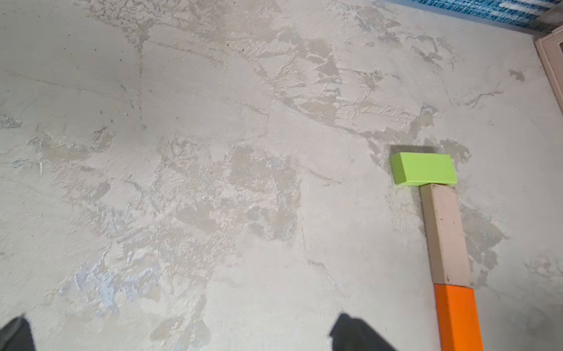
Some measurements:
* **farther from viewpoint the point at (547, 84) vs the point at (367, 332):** point at (547, 84)
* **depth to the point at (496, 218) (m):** 0.424
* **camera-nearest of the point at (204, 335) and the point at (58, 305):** point at (58, 305)
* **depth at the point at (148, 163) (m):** 0.279
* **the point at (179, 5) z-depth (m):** 0.333
